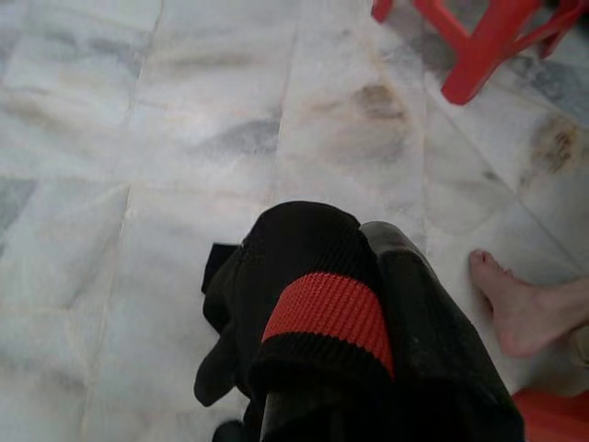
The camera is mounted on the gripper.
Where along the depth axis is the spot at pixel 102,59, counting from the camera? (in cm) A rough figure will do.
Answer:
81 cm.
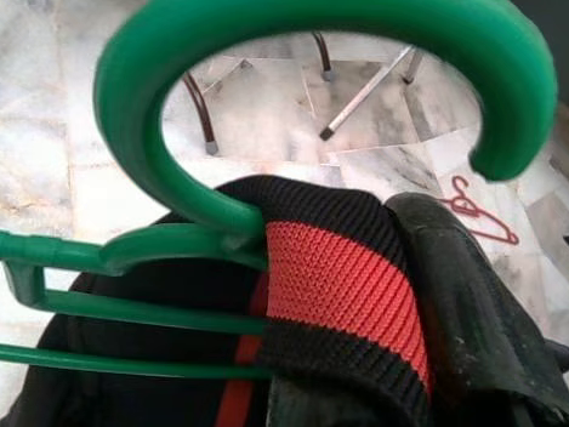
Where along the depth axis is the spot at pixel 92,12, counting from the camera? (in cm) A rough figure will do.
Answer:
111 cm.
